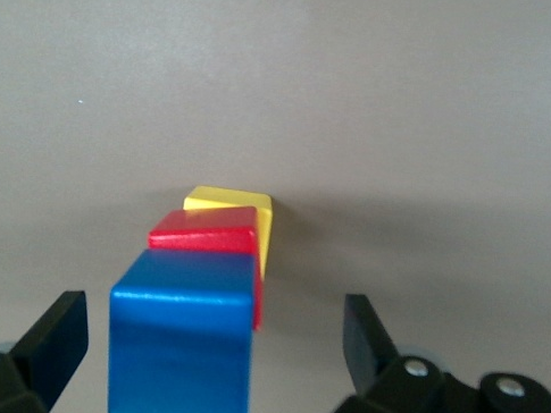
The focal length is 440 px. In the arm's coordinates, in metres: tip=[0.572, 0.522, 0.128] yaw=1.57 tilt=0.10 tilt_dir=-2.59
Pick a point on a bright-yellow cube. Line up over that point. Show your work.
Bright-yellow cube: pixel (205, 195)
Going straight down, the gripper lands at: (220, 305)
Gap right in the picture ≈ -0.021 m
Gap up in the picture ≈ 0.027 m
Picture right, in the arm's axes = (cos(yaw), sin(yaw)) = (cos(1.57), sin(1.57)) = (0.001, 1.000)
Picture up, in the arm's axes = (-sin(yaw), cos(yaw)) = (-1.000, 0.001)
Move = gap right * picture right + gap up * picture up = -0.021 * (0.001, 1.000) + 0.027 * (-1.000, 0.001) = (-0.027, -0.021) m
Goal = tip + move = (0.572, 0.522) + (-0.027, -0.021) = (0.545, 0.501) m
Distance to move = sqrt((-0.027)^2 + (-0.021)^2) = 0.034 m
Already lined up (within 0.02 m)? 0.034 >= 0.02, so no
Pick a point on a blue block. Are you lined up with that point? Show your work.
Blue block: pixel (182, 305)
Going straight down, the gripper lands at: (220, 305)
Gap right in the picture ≈ -0.011 m
Gap up in the picture ≈ 0.007 m
Picture right, in the arm's axes = (cos(yaw), sin(yaw)) = (cos(1.57), sin(1.57)) = (0.001, 1.000)
Picture up, in the arm's axes = (-sin(yaw), cos(yaw)) = (-1.000, 0.001)
Move = gap right * picture right + gap up * picture up = -0.011 * (0.001, 1.000) + 0.007 * (-1.000, 0.001) = (-0.007, -0.011) m
Goal = tip + move = (0.572, 0.522) + (-0.007, -0.011) = (0.565, 0.511) m
Distance to move = sqrt((-0.007)^2 + (-0.011)^2) = 0.013 m
Lined up (within 0.02 m)? 0.013 < 0.02, so yes
